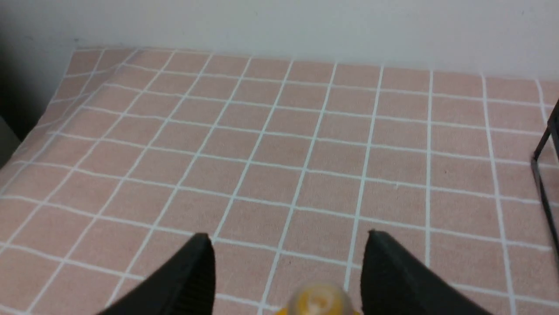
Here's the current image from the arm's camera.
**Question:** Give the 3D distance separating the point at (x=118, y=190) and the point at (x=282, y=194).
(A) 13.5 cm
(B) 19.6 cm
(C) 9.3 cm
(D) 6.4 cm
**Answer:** A

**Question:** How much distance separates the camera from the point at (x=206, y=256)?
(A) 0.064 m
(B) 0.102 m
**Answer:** B

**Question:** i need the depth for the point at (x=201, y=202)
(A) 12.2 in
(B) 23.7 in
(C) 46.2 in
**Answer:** A

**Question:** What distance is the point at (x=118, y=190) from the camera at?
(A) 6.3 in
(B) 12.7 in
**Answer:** B

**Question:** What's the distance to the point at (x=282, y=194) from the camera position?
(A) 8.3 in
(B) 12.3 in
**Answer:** B

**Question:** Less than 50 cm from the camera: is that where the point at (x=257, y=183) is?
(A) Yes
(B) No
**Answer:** A

